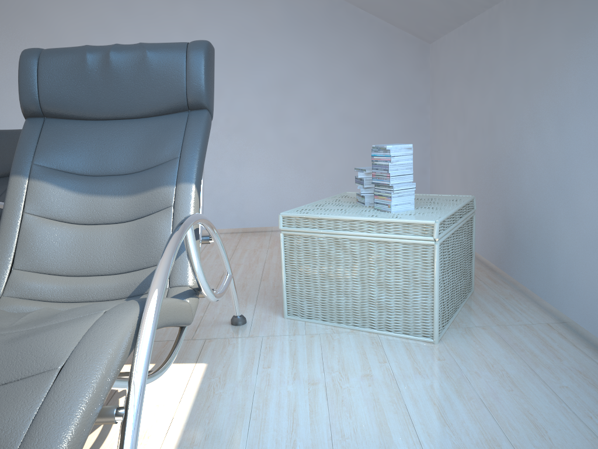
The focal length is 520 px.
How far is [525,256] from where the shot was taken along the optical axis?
8.60 feet

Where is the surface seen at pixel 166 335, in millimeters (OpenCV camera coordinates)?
(-600, 500, 2340)

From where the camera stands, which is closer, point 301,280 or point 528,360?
point 528,360

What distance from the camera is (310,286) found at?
94.2 inches

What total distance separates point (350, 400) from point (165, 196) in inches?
36.6

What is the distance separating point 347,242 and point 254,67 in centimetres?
253

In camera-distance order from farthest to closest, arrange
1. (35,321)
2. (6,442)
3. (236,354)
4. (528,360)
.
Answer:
(236,354)
(528,360)
(35,321)
(6,442)

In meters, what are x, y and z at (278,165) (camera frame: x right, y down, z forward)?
(-0.18, -0.51, 4.43)

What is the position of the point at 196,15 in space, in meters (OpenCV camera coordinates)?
(-0.83, -1.69, 4.20)

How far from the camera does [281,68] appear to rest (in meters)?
4.28

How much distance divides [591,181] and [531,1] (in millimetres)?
984

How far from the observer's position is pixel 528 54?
8.18 ft

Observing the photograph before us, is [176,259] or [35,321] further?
[176,259]

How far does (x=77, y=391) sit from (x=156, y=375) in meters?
0.41

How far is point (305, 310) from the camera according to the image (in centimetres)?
242

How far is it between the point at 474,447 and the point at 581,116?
53.7 inches

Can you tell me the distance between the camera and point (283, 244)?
2407 mm

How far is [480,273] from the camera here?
3.03m

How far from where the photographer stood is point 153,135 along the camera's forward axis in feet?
6.39

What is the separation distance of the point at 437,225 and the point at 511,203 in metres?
0.96

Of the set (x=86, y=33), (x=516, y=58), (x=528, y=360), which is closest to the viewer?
(x=528, y=360)

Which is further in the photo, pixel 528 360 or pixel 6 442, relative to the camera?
pixel 528 360

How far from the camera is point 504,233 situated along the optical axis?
2.89 m
